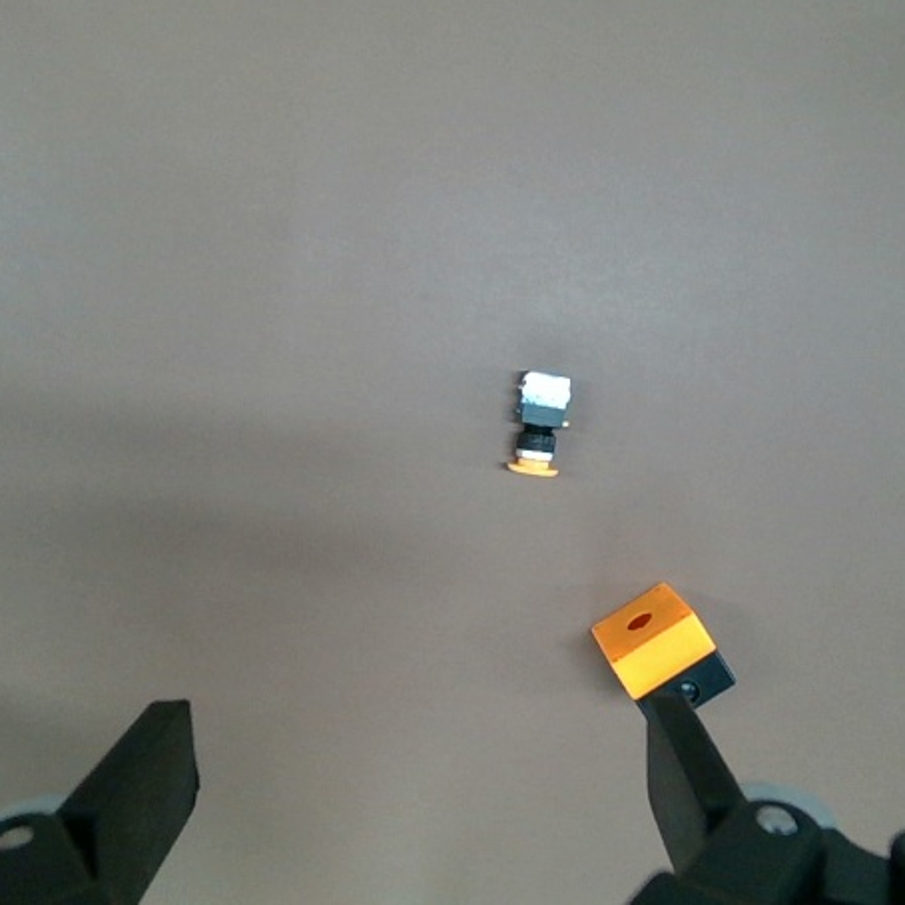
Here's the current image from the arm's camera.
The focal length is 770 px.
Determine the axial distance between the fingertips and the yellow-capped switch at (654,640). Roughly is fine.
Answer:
approximately 378 millimetres
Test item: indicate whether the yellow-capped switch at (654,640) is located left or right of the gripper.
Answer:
right
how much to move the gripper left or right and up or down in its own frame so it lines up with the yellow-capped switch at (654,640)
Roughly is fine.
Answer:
147 millimetres right and 138 millimetres down
